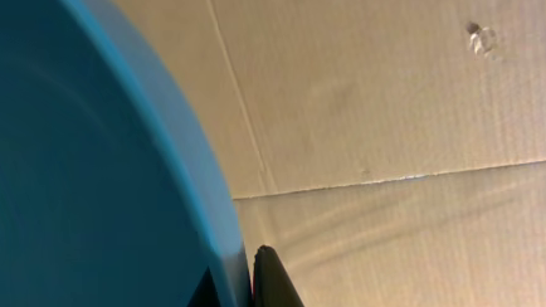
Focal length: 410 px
[request] Which of the two, the dark blue plate located at 0,161 or pixel 477,24, is further from the camera? Answer in a sentence.
[reply] Seen from the camera, of the dark blue plate located at 0,161 and pixel 477,24 the further one is pixel 477,24.
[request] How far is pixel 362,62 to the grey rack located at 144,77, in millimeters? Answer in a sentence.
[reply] The camera can't see the grey rack from here.
[request] I'm trying to figure out if pixel 256,147 or pixel 477,14 is closer to the camera. Which? Answer in a sentence.
[reply] The nearer to the camera, of pixel 256,147 and pixel 477,14, is pixel 477,14.
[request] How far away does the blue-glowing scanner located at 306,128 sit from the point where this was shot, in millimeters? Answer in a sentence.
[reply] This photo doesn't show any blue-glowing scanner.
